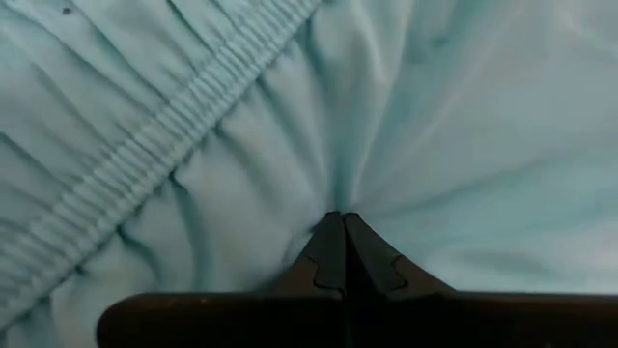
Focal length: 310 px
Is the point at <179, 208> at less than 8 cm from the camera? no
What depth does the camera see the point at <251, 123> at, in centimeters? Somewhere near 10.6 cm.
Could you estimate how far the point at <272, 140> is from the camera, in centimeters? That's 10.9 cm.
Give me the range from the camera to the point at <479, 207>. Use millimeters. 132 mm from the camera.
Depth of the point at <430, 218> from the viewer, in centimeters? Maybe 12.9 cm.
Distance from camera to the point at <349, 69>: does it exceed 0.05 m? yes
